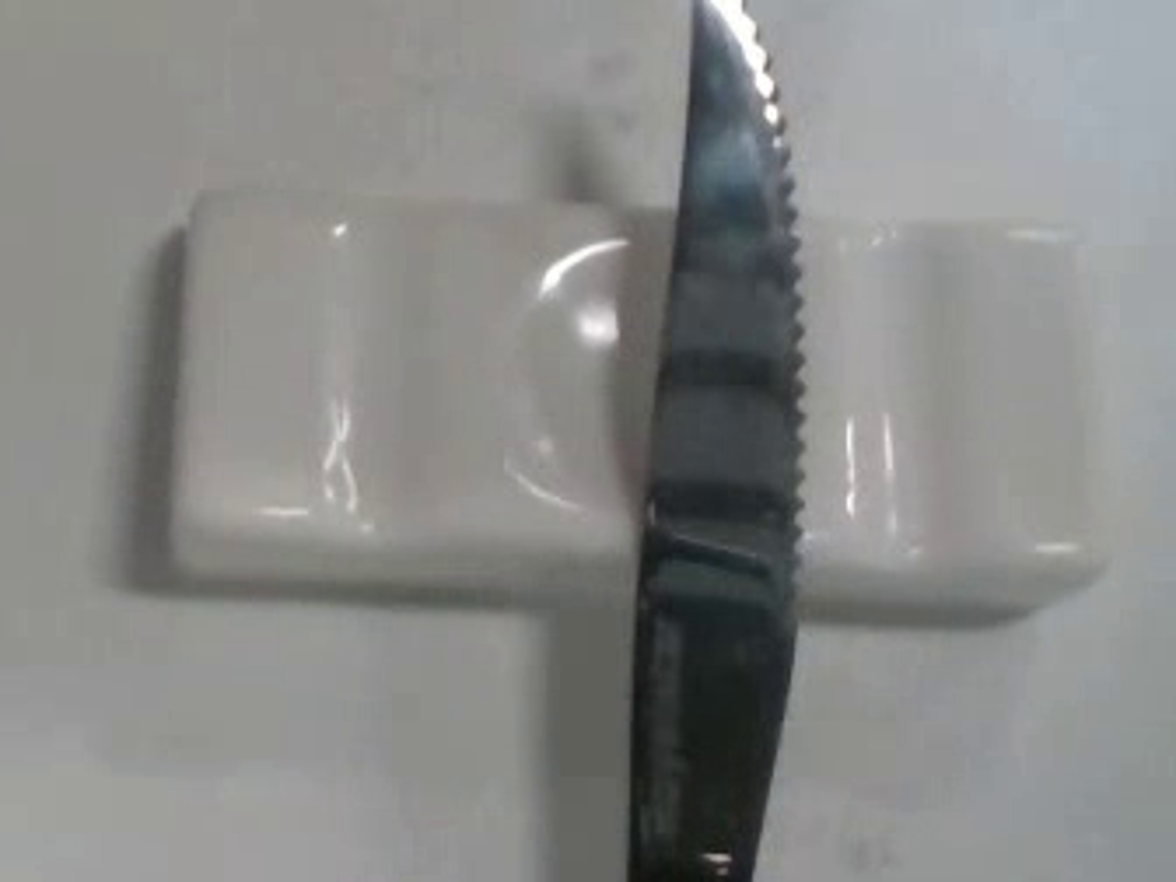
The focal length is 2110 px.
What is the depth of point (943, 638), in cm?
24.3
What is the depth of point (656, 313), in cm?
23.0
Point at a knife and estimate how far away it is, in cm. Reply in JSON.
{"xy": [719, 533], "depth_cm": 22.5}
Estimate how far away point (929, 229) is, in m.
0.236
